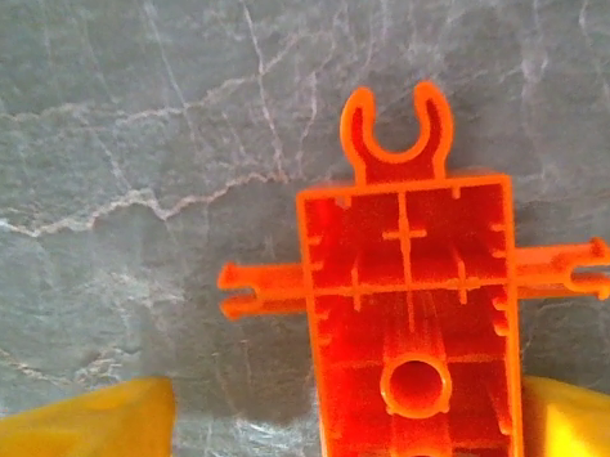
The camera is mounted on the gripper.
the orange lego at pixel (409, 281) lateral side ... right
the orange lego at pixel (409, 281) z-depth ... 8 centimetres
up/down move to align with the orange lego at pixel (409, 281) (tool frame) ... up: 3 centimetres
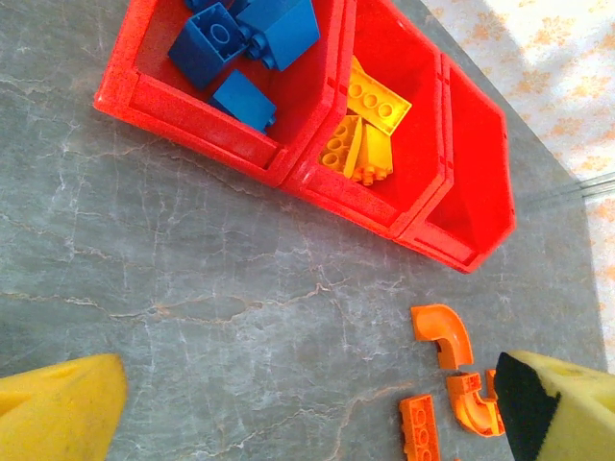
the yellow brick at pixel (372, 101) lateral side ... right
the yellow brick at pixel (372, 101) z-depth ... 33 centimetres
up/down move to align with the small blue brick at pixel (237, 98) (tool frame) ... up: 4 centimetres
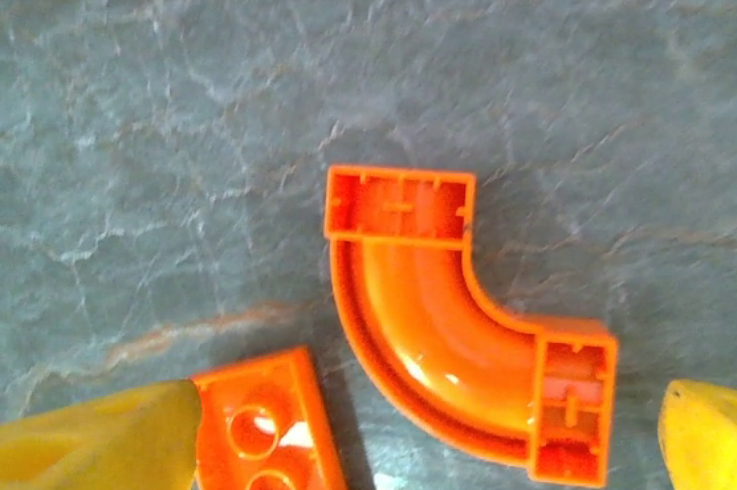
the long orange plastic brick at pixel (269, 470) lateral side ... left
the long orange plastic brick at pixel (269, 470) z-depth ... 12 centimetres
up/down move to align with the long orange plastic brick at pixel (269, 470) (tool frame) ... down: 4 centimetres
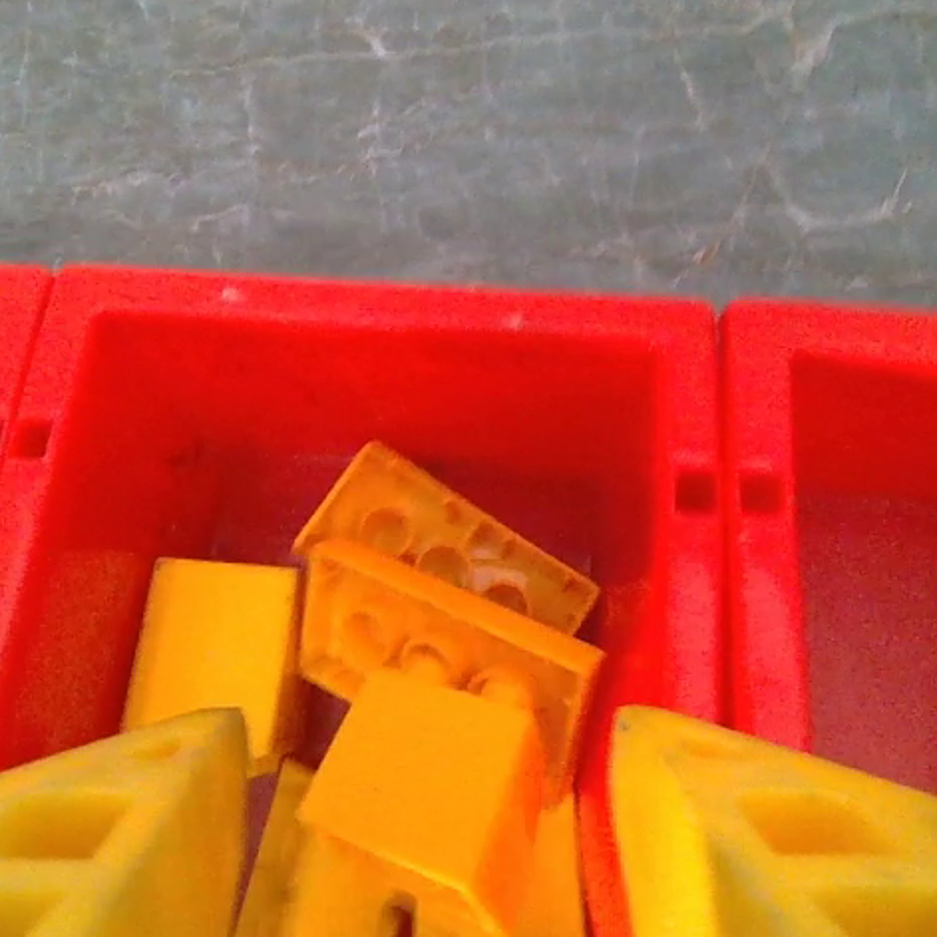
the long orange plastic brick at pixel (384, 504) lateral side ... left
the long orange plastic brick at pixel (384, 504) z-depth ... 18 centimetres
